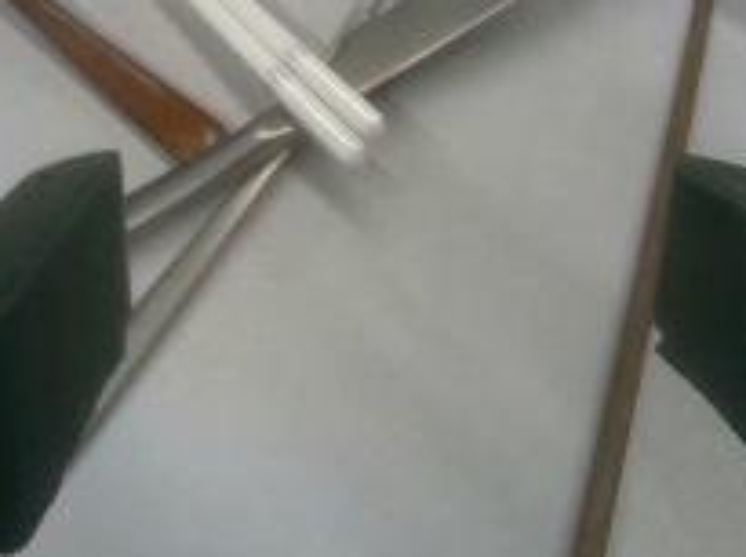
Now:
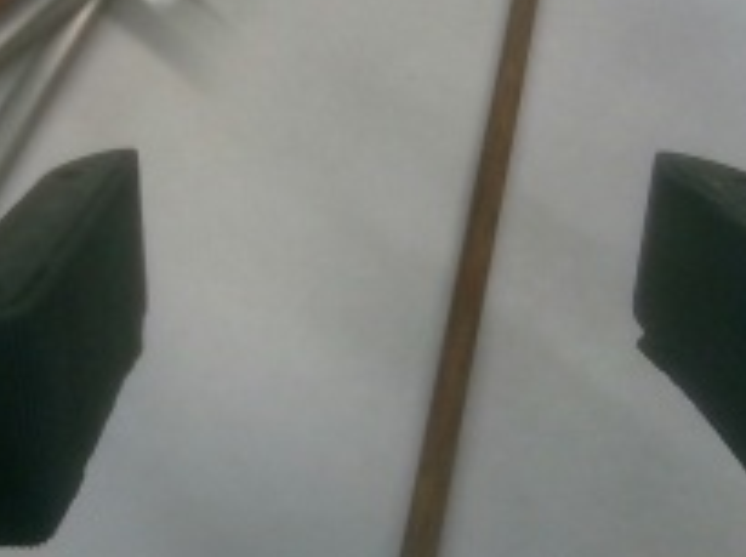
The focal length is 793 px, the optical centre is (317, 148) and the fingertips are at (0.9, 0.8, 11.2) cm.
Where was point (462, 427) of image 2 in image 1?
out of view
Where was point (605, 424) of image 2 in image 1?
out of view
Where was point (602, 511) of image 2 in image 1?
out of view
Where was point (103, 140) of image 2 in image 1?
[279, 278]
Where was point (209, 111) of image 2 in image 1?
[377, 261]
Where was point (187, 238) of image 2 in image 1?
[347, 375]
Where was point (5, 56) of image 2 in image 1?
[200, 195]
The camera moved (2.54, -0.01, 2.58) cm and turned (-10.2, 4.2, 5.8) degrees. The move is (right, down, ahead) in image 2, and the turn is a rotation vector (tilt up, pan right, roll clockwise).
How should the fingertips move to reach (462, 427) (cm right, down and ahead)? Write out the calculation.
Same point in image 1: out of view, so can't triangulate
Depth by eye ≈ 15.5 cm
Right of the camera = (x - centre x) · depth / focal length = (462 - 317) · 15.5 / 793 = 2.8 cm
Down from the camera = (y - centre y) · depth / focal length = (427 - 148) · 15.5 / 793 = 5.5 cm
Offset = (right, down, depth) - fingertips = (2.8, 5.5, 15.5) - (0.9, 0.8, 11.2) = (1.9, 4.7, 4.3) cm
Between the fingers? no
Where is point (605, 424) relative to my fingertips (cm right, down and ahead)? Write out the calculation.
Same point in image 1: out of view, so can't triangulate
Depth by eye ≈ 15.2 cm
Right of the camera = (x - centre x) · depth / focal length = (605 - 317) · 15.2 / 793 = 5.5 cm
Down from the camera = (y - centre y) · depth / focal length = (424 - 148) · 15.2 / 793 = 5.3 cm
Offset = (right, down, depth) - fingertips = (5.5, 5.3, 15.2) - (0.9, 0.8, 11.2) = (4.6, 4.5, 4.0) cm
Between the fingers? no
